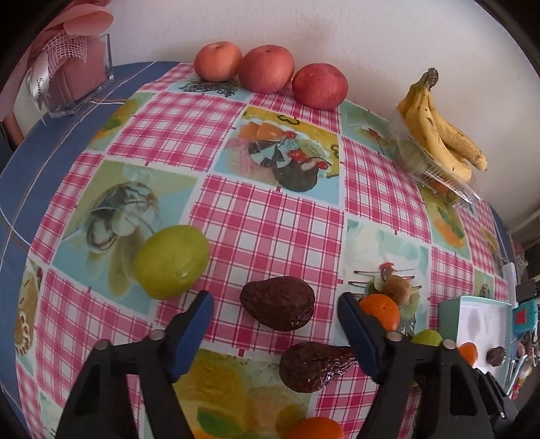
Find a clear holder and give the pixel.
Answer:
[71,81]

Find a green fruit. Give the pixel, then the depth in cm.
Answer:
[170,262], 10.0 cm

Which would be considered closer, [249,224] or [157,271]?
[157,271]

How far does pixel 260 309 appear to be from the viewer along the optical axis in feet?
0.380

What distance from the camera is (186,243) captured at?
10.7 centimetres

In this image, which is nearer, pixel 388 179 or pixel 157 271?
pixel 157 271

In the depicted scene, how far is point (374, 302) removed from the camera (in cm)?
12.9

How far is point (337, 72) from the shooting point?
203 millimetres

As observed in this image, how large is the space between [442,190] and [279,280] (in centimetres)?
29.6

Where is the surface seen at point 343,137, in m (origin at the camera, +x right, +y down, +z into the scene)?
(0.088, -0.127, 0.230)

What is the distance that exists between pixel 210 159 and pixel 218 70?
164 millimetres

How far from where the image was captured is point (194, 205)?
0.492ft

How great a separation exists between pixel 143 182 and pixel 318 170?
160mm

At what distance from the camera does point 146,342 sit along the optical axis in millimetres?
64

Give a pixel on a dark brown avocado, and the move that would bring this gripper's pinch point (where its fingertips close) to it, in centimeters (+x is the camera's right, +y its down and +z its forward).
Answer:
(277, 307), offset (0.3, 0.5, -1.7)

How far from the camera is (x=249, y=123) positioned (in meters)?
0.195

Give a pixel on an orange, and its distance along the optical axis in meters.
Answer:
(380, 311), 0.123 meters

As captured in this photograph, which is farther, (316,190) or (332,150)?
(332,150)

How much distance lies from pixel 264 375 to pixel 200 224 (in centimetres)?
11.5

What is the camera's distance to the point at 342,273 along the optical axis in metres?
0.156

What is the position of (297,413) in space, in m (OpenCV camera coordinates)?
(0.017, 0.125, 0.107)
